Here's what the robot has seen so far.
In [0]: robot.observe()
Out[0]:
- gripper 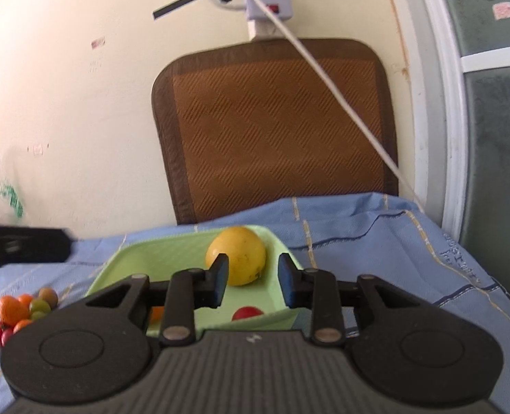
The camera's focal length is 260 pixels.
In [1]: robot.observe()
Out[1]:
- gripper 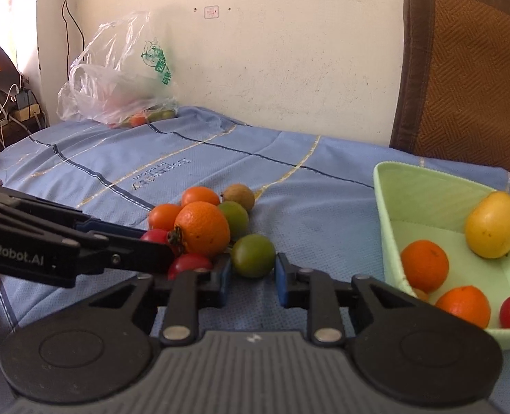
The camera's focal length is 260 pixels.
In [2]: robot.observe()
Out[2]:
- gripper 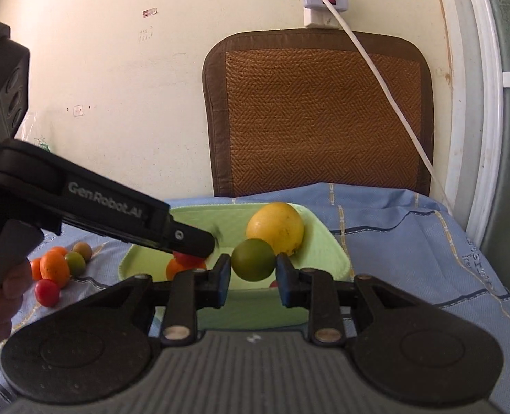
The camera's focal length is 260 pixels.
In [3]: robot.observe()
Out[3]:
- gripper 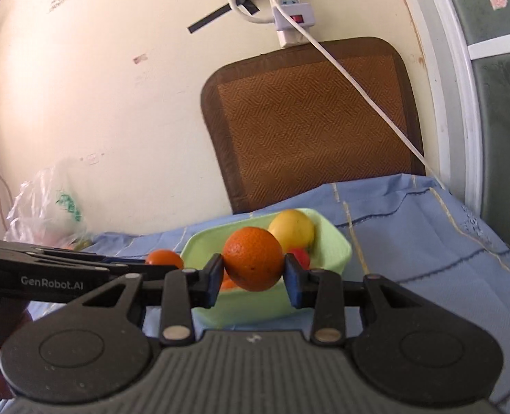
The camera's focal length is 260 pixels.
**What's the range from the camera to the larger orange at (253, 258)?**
I'd estimate 5.1 inches.

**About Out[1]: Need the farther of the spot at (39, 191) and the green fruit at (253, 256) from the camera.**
That would be the spot at (39, 191).

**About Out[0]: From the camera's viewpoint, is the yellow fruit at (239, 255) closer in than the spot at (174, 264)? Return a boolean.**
True

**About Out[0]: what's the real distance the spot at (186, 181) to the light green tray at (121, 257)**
Roughly 6.9 inches.

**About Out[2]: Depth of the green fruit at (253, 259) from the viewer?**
Estimated at 5.5 inches.

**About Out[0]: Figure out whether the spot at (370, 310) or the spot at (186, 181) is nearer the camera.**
Going with the spot at (370, 310).

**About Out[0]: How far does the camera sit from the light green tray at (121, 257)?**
About 9.8 inches from the camera.

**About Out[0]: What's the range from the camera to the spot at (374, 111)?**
Maybe 14.1 inches.

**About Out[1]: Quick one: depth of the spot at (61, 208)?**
The depth is 5.4 inches.

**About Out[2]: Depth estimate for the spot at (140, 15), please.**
I'd say 13.7 inches.

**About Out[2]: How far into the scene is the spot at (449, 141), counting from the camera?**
Close to 13.9 inches.

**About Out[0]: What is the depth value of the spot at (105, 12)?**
It's roughly 12.4 inches from the lens.

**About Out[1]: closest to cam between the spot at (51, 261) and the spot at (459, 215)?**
The spot at (51, 261), I think.

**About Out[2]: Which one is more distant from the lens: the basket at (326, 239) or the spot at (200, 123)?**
The spot at (200, 123) is further.

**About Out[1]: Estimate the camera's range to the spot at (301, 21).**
The camera is 11.6 inches from the spot at (301, 21).

